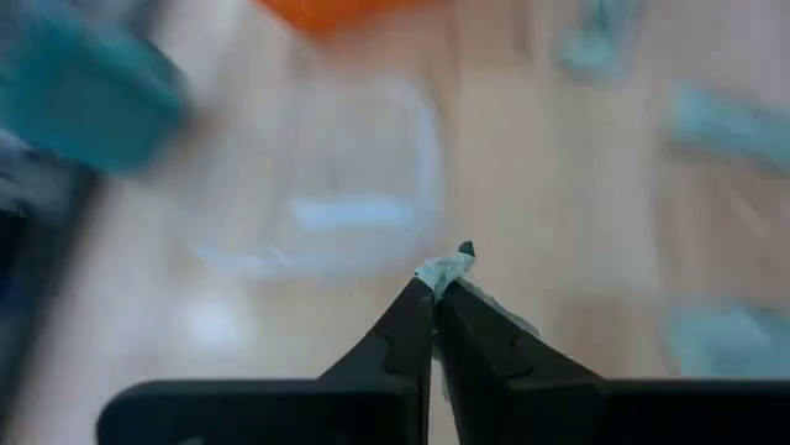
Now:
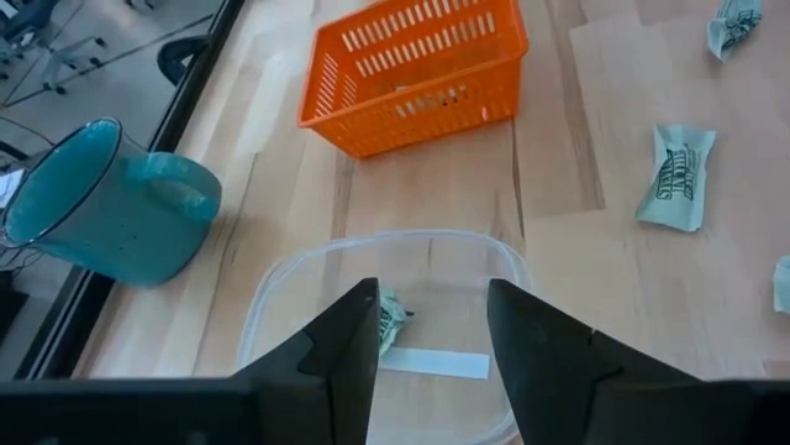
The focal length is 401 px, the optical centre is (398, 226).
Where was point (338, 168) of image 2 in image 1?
[293, 50]
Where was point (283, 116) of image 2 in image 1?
[245, 5]
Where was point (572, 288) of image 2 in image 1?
[489, 138]
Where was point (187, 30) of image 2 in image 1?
out of view
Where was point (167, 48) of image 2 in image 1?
out of view
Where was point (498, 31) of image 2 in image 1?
out of view
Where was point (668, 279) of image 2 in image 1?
[578, 121]
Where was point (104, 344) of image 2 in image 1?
[98, 230]
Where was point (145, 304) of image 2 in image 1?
[129, 194]
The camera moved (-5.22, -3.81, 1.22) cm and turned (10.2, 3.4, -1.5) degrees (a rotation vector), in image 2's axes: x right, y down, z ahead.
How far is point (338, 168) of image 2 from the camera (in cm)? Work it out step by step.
Match in image 1: (293, 50)
Lens distortion: small
Without the rotation = (293, 50) rotated by (-10.2, -3.4, 1.5) degrees = (278, 125)
Disparity in x = 278 - 338 = -60 px
Pixels from centre = 278 - 398 = -120 px
Depth = (focal length · move right - pixels from centre · move ahead) / disparity = (401 · (-5.22) - (-120) · 1.22) / (-60) = (-2093.22 - (-146.4)) / (-60) = -1946.82 / (-60) = 32.4 cm
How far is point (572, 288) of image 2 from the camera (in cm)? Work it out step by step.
Match in image 1: (489, 138)
Lens distortion: small
Without the rotation = (489, 138) rotated by (-10.2, -3.4, 1.5) degrees = (464, 213)
Disparity in x = 464 - 572 = -108 px
Pixels from centre = 464 - 398 = 66 px
Depth = (focal length · move right - pixels from centre · move ahead) / disparity = (401 · (-5.22) - 66 · 1.22) / (-108) = (-2093.22 - 80.52) / (-108) = -2173.74 / (-108) = 20.1 cm
